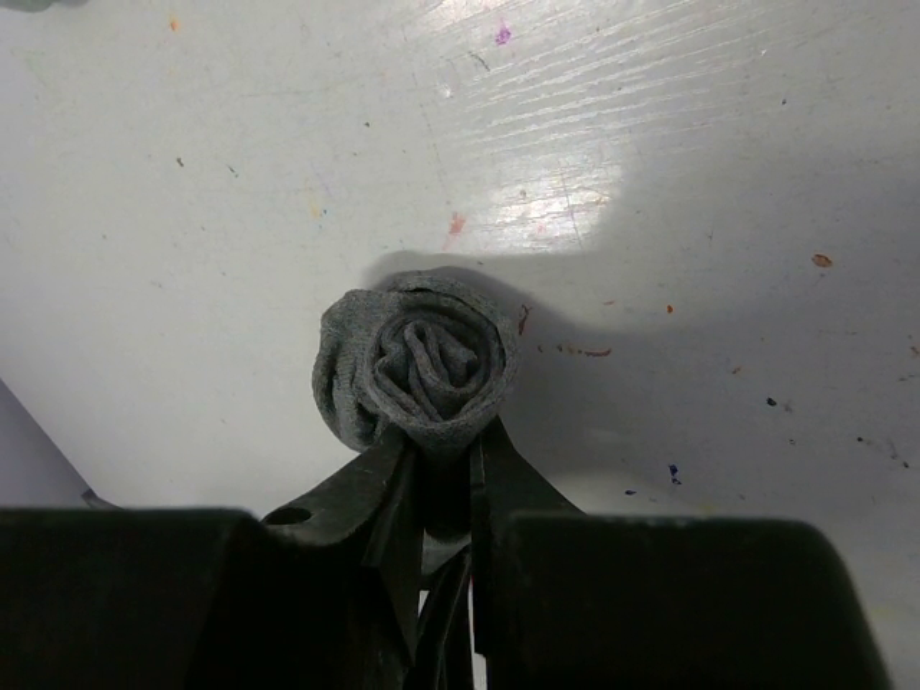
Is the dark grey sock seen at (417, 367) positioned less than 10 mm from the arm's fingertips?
No
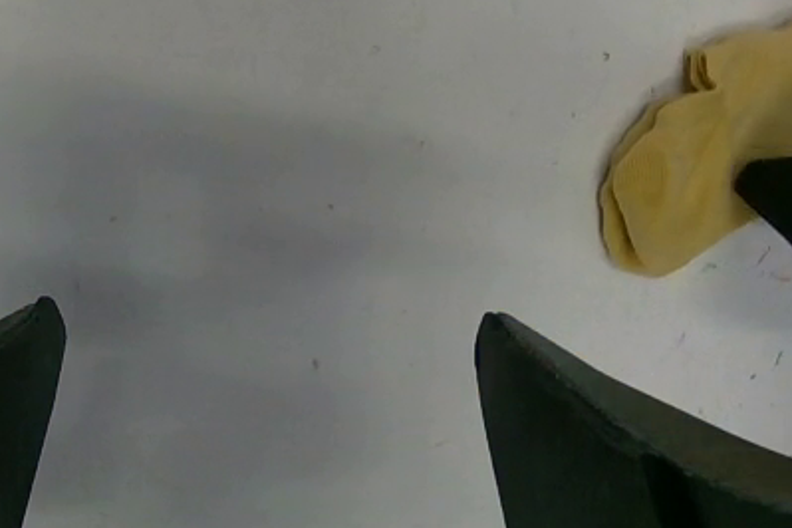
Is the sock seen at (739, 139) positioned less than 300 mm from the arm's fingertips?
Yes
